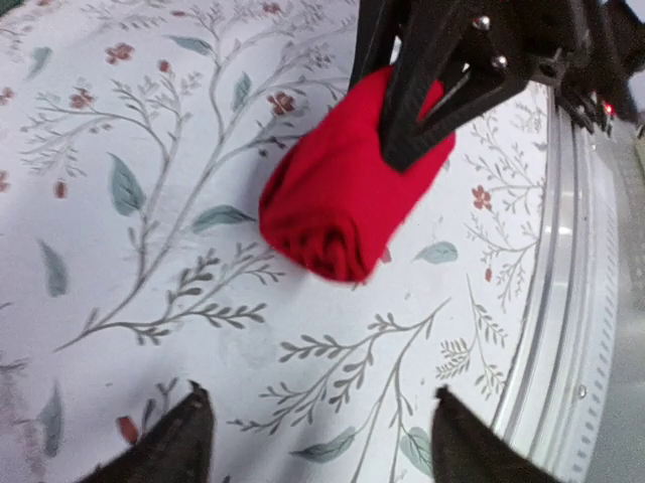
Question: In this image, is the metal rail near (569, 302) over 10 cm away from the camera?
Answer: Yes

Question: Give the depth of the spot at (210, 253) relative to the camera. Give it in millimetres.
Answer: Somewhere near 131 mm.

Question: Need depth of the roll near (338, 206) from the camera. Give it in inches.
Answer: Maybe 4.0 in.

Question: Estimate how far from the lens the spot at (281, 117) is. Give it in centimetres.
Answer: It's about 16.4 cm away.

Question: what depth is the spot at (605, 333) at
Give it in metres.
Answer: Roughly 0.205 m.

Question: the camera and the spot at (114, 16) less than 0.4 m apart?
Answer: Yes

